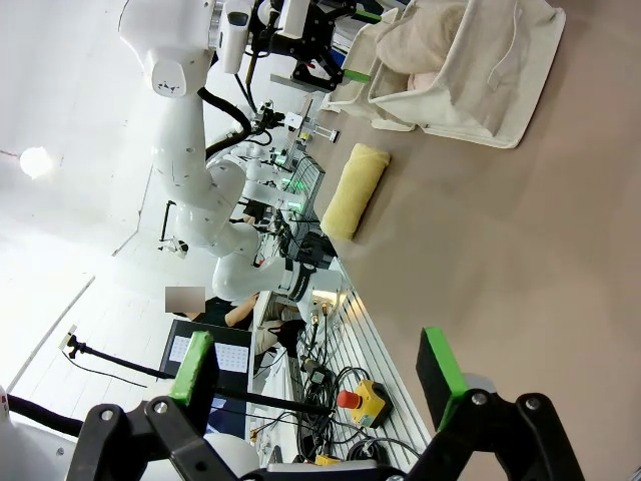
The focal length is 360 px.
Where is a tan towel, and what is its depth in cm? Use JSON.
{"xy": [364, 169], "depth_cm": 72.9}
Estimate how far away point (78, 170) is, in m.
4.022
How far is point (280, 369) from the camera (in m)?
1.425
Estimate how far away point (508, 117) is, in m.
0.382
